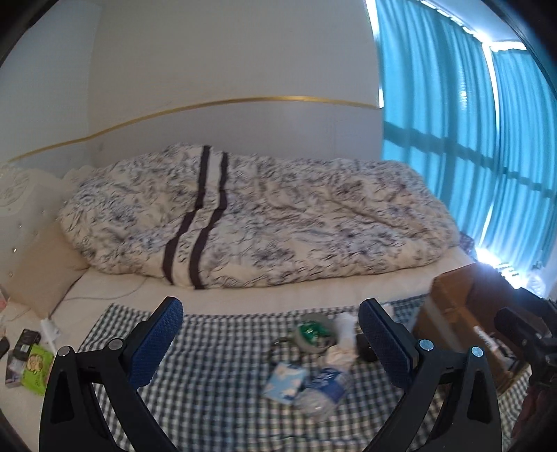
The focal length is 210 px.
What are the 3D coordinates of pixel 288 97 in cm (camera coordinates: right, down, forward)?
(10.3, -81.2, 103.6)

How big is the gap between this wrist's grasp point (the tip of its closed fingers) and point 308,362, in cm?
31.2

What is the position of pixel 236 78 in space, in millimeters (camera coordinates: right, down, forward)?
(-195, -925, 979)

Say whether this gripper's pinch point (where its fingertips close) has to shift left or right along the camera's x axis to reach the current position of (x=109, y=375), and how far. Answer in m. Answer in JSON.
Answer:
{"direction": "left", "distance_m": 0.053}

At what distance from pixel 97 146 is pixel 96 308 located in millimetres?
1327

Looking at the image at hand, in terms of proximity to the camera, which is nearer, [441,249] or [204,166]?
[441,249]

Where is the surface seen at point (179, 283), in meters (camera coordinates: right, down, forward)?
(-0.261, 0.129, 0.572)

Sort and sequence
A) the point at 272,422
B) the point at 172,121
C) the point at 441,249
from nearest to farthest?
1. the point at 272,422
2. the point at 441,249
3. the point at 172,121

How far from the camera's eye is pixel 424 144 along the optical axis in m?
1.166

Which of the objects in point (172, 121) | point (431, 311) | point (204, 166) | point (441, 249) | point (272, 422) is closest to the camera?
point (272, 422)

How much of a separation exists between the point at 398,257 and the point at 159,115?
1435mm

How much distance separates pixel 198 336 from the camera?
0.419 m

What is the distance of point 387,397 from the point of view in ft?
0.846

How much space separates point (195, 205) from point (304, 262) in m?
0.465

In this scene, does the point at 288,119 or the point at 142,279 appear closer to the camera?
the point at 142,279

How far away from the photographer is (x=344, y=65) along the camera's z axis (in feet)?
3.025

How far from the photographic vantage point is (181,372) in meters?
0.333

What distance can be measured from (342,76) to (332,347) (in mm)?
1359

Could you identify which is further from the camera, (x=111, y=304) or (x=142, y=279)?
(x=142, y=279)

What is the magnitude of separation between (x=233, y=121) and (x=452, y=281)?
123.8 cm

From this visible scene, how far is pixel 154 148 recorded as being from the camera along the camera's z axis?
44.82 inches

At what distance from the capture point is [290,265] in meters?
0.552

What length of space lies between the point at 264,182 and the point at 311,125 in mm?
542

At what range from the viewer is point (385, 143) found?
121.0 centimetres

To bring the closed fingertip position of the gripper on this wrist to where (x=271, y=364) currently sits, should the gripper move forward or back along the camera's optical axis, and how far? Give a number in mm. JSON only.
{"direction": "forward", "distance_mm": 225}

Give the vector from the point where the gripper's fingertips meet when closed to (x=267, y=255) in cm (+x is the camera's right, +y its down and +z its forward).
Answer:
(-0.7, 1.1, 45.1)

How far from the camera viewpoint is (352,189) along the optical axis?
0.764 meters
